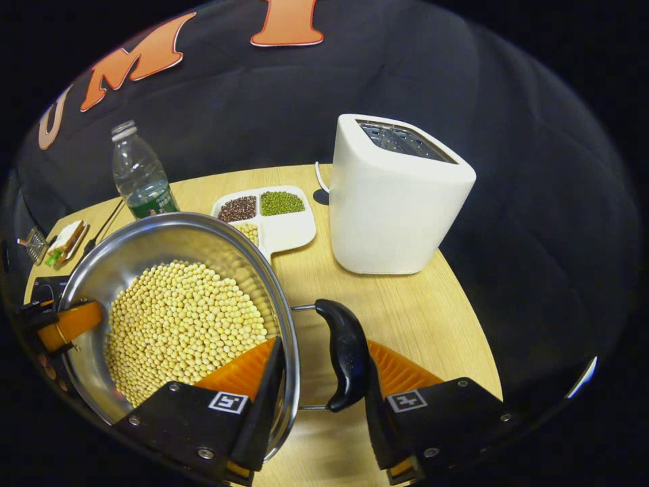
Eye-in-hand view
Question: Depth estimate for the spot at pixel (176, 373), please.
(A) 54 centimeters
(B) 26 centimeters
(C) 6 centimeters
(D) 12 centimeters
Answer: (D) 12 centimeters

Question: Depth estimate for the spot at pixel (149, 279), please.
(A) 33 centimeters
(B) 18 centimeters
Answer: (B) 18 centimeters

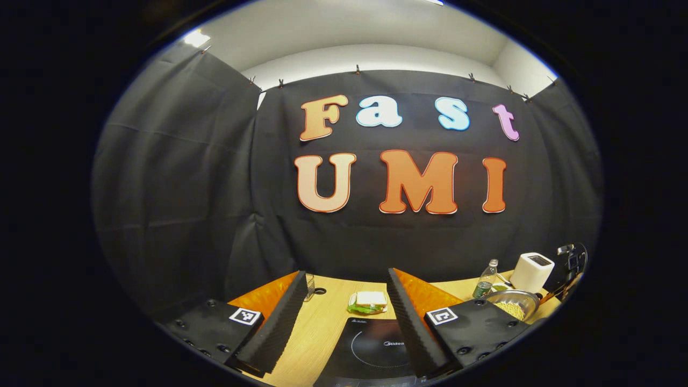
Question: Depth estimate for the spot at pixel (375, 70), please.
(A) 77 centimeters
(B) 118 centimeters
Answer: (A) 77 centimeters

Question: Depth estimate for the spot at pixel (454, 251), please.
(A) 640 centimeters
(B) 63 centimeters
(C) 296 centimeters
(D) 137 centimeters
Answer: (B) 63 centimeters

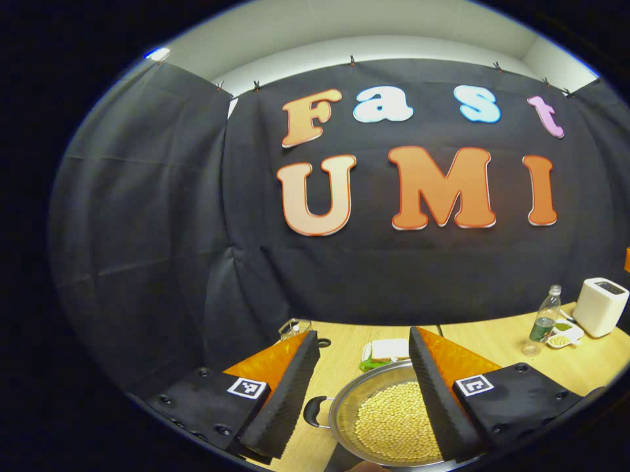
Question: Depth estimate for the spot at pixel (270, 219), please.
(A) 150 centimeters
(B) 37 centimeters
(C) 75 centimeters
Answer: (C) 75 centimeters

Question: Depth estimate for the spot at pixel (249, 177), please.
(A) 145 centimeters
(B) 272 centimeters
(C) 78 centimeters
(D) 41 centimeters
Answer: (C) 78 centimeters

